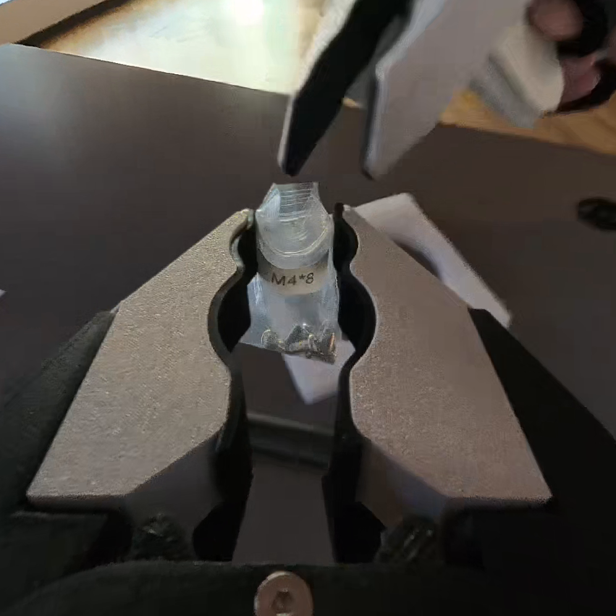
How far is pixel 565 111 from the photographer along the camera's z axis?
20.4cm

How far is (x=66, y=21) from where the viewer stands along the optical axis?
11.530 feet

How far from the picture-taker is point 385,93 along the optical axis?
121 millimetres

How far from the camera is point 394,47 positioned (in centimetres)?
12.4

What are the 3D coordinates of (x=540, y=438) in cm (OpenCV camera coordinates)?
(3.3, 1.7, 7.4)

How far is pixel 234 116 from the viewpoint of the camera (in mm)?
435

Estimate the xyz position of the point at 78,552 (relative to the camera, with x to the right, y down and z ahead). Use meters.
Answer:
(-0.027, 0.028, 0.061)

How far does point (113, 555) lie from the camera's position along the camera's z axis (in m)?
0.066

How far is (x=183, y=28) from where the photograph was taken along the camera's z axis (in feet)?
10.973

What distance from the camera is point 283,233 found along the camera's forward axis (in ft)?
0.406

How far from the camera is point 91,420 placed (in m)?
0.076
